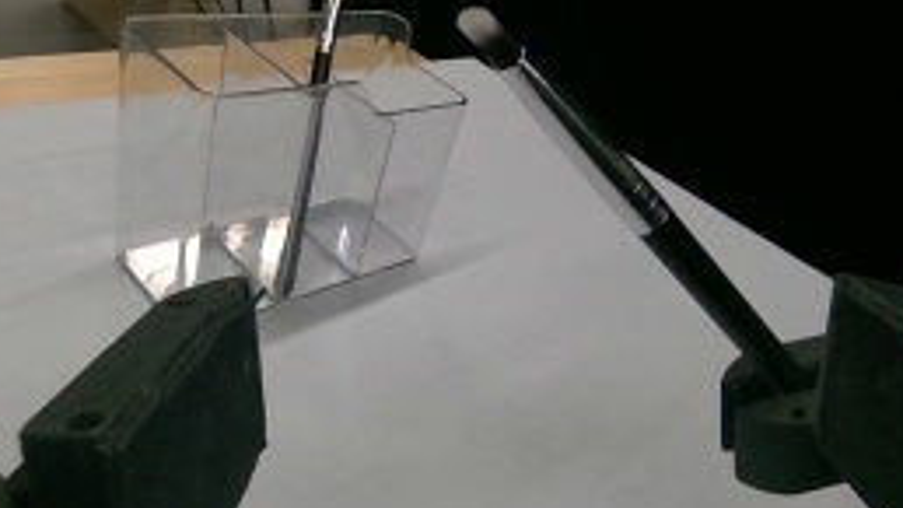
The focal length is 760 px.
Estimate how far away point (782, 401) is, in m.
0.161
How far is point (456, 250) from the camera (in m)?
0.390
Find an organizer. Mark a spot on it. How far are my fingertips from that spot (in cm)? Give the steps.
Where the fingertips would meet: at (528, 326), depth ≈ 11.4 cm
Organizer: at (229, 120), depth ≈ 24.2 cm
Forward = object depth - fingertip depth = 24.2 - 11.4 = 12.8 cm
Right of the fingertips ≈ -8.4 cm
Down from the fingertips ≈ -5.7 cm
Distance = sqrt(forward^2 + right^2 + down^2) = sqrt(12.8^2 + (-8.4)^2 + (-5.7)^2) = 16.3 cm
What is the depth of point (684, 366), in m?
0.364
